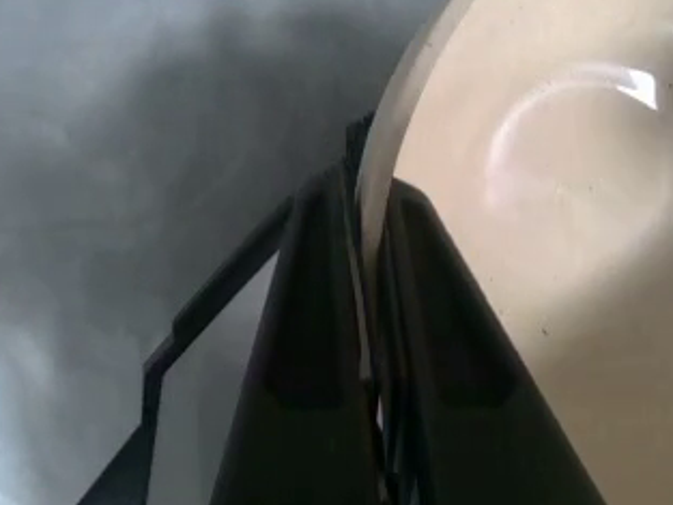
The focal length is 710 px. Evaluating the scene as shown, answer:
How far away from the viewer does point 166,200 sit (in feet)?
2.022

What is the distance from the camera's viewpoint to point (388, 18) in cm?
60.4

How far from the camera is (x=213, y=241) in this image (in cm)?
63.7

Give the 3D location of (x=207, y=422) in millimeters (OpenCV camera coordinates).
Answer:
(-80, 105, 434)

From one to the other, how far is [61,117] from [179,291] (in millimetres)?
187

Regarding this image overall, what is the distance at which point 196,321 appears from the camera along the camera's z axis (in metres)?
0.436

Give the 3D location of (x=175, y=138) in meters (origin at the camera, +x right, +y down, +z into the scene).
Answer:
(-0.140, -0.099, 0.600)

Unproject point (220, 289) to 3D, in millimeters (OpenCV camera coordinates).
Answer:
(-72, 22, 430)

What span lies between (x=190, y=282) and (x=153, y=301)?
0.039 meters

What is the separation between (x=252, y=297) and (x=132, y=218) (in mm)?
247

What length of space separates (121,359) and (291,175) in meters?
0.242

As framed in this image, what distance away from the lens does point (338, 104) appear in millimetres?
618

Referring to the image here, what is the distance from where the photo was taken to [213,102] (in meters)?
0.597

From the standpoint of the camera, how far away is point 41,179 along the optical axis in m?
0.589

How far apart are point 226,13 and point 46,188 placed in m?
0.215

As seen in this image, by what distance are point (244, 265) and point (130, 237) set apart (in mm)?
234

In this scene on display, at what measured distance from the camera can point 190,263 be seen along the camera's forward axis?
0.640 meters

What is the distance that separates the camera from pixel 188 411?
0.438 meters
